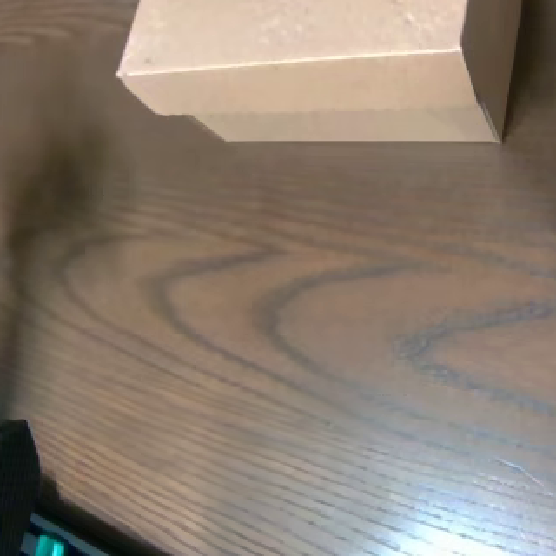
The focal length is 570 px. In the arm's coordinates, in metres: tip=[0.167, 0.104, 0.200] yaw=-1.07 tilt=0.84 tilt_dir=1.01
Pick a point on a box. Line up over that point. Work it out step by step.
Box: at (304, 42)
Spot straight below the gripper: (510, 433)
Error right in the picture ≈ -0.058 m
Error up in the picture ≈ 0.172 m
Picture right, in the arm's axes = (cos(yaw), sin(yaw)) = (cos(-1.07), sin(-1.07)) = (0.480, -0.877)
Picture up, in the arm's axes = (-sin(yaw), cos(yaw)) = (0.877, 0.480)
Move = error right × picture right + error up × picture up = -0.058 × (0.480, -0.877) + 0.172 × (0.877, 0.480) = (0.123, 0.133) m
Target = tip + move = (0.167, 0.104) + (0.123, 0.133) = (0.290, 0.237) m
Distance to move = √(0.123² + 0.133²) = 0.181 m
Lined up before the move (within 0.02 m)? 0.181 ≥ 0.02, so no
